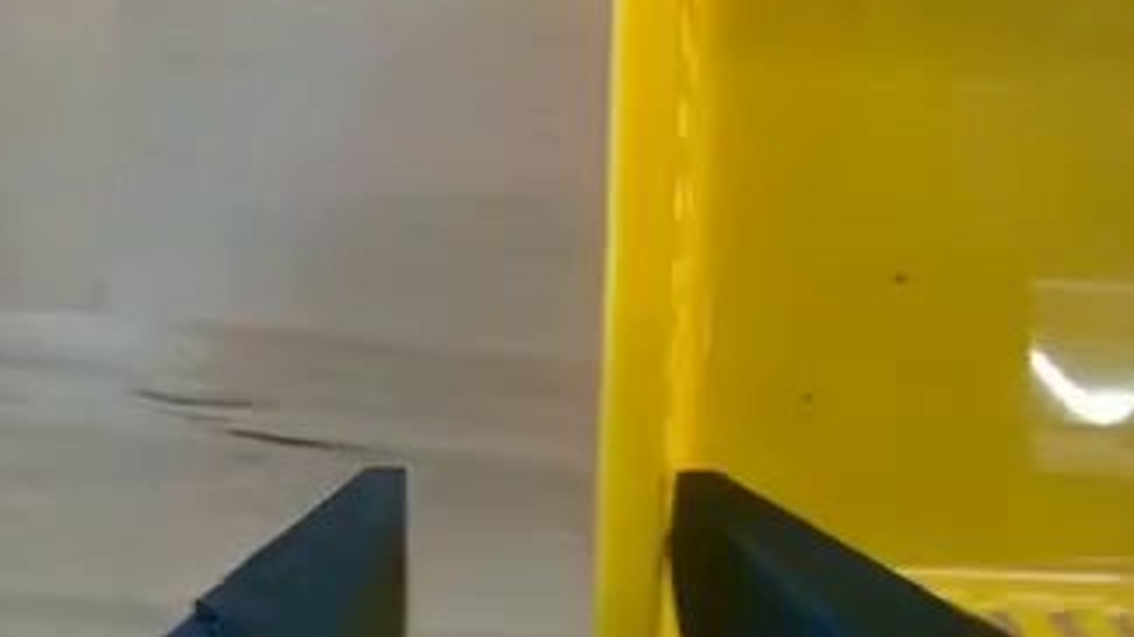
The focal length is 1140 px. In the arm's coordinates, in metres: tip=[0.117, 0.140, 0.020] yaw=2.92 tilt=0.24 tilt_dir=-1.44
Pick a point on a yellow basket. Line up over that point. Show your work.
Yellow basket: pixel (1090, 113)
Where the gripper would land: (562, 437)
Error right in the image: about 0.064 m
Error up in the image: about 0.041 m
Image right, in the arm's axes = (cos(yaw), sin(yaw)) = (cos(2.92), sin(2.92)) = (-0.976, 0.220)
Image up, in the arm's axes = (-sin(yaw), cos(yaw)) = (-0.220, -0.976)
Move = error right * image right + error up * image up = 0.064 * (-0.976, 0.220) + 0.041 * (-0.220, -0.976) = (-0.071, -0.026) m
Target = tip + move = (0.117, 0.140) + (-0.071, -0.026) = (0.046, 0.114) m
Distance to move = sqrt((-0.071)^2 + (-0.026)^2) = 0.076 m
Lined up before the move (within 0.02 m)? 0.076 >= 0.02, so no
